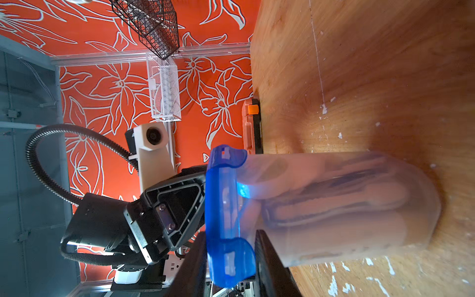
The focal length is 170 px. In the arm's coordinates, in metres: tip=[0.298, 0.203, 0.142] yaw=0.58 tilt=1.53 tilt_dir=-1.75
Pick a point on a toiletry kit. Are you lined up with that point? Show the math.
Toiletry kit: pixel (334, 203)
Going straight down, the gripper lands at: (245, 239)
Gap right in the picture ≈ -0.015 m (as if seen from straight overhead; perspective puts the point's pixel right of the landing spot)
Gap up in the picture ≈ -0.006 m (as if seen from straight overhead; perspective puts the point's pixel above the landing spot)
Picture right, in the arm's axes = (cos(yaw), sin(yaw)) = (cos(0.58), sin(0.58)) = (0.836, 0.548)
Picture up, in the arm's axes = (-sin(yaw), cos(yaw)) = (-0.548, 0.836)
Move = gap right × picture right + gap up × picture up = -0.015 × (0.836, 0.548) + (-0.006) × (-0.548, 0.836) = (-0.009, -0.013) m
Target = tip + move = (0.298, 0.203) + (-0.009, -0.013) = (0.289, 0.190) m
Length of the move = √((-0.009)² + (-0.013)²) = 0.016 m
Lined up (within 0.02 m)? 0.016 < 0.02, so yes
